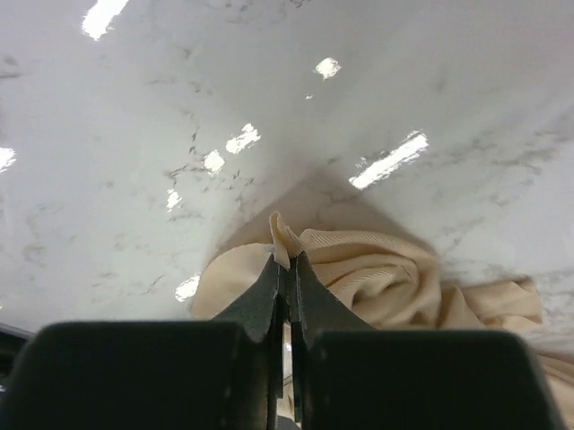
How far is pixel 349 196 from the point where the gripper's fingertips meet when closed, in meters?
0.06

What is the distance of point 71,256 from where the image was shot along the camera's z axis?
20.2 cm

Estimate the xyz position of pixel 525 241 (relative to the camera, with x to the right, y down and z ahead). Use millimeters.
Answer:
(146, 16, 218)

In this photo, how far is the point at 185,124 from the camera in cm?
14.8

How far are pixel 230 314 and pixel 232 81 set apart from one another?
0.307 ft

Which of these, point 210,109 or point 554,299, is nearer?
point 210,109

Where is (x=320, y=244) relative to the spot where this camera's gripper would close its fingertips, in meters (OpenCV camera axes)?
(0.018, -0.003, 0.047)

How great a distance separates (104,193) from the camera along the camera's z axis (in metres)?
0.17

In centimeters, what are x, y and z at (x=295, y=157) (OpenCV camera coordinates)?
(0.2, -2.8, 16.4)

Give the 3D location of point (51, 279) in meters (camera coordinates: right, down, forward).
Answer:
(-0.150, 0.040, 0.216)

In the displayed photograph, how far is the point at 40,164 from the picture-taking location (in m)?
0.16

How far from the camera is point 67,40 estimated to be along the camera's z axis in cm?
12.3

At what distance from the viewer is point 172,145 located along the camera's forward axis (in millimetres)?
155

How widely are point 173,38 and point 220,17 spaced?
0.74 inches

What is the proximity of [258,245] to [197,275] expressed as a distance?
0.05 m

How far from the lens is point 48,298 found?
0.23 m

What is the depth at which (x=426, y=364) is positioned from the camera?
3.2 cm

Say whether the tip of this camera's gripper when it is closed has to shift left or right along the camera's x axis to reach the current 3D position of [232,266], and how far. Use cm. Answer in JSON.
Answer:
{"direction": "left", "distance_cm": 3.4}

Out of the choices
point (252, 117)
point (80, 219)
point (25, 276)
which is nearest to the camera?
point (252, 117)

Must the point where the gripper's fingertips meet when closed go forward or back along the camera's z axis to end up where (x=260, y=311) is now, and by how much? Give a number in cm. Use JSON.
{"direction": "back", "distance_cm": 6.4}

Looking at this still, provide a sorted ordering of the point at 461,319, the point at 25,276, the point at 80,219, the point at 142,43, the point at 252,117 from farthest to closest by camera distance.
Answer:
the point at 461,319
the point at 25,276
the point at 80,219
the point at 252,117
the point at 142,43

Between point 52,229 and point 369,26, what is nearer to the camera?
point 369,26

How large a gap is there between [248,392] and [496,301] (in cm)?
26.6

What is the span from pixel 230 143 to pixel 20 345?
244 millimetres

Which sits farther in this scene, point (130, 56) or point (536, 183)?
point (536, 183)

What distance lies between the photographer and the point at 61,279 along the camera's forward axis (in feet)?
0.71

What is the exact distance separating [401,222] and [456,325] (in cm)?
10.9
